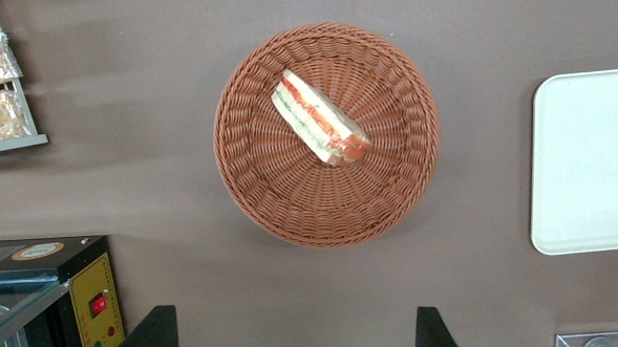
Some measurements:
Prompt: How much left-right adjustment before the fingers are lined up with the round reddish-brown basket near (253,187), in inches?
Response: 3.7 to the left

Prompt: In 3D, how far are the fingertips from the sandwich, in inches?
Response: 13.0

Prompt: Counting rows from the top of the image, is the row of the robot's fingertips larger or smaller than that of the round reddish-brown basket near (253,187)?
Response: larger

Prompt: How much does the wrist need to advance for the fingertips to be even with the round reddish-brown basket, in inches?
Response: 16.1

